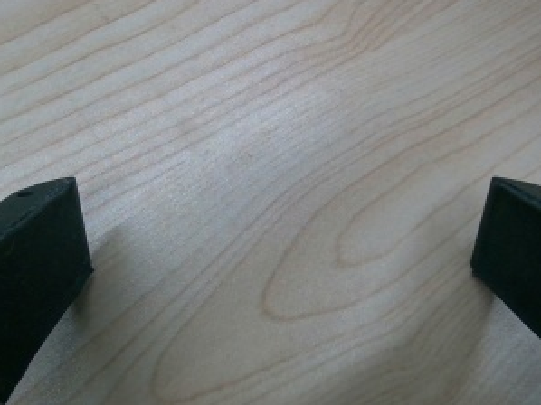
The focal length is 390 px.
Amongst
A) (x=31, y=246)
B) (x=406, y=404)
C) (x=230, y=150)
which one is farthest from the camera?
(x=230, y=150)

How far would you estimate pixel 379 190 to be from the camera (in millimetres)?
106

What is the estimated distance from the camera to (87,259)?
0.090 m

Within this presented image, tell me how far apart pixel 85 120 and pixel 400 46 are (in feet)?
0.322

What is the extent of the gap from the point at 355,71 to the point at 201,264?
7.4 centimetres

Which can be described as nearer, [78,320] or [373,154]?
[78,320]

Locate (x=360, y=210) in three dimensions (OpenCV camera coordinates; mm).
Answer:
(24, 2, 104)

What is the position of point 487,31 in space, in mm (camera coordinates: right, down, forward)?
(71, -56, 130)

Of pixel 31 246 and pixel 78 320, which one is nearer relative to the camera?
pixel 31 246

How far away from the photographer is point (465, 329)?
0.093 m

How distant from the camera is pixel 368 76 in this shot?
120 mm

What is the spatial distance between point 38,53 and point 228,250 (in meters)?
0.085

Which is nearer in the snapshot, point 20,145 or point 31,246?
point 31,246

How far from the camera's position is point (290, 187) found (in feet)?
0.346

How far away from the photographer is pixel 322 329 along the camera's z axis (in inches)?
3.61

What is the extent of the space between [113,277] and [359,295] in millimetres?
60

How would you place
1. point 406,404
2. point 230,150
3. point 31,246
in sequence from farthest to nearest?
1. point 230,150
2. point 406,404
3. point 31,246

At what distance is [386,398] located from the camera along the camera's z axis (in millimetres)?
87

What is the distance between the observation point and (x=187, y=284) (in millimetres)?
94

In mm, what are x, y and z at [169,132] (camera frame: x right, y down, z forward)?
(-28, -20, 109)

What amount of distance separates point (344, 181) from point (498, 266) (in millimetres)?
41

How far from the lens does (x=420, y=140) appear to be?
11.3 centimetres

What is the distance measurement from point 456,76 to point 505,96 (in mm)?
15
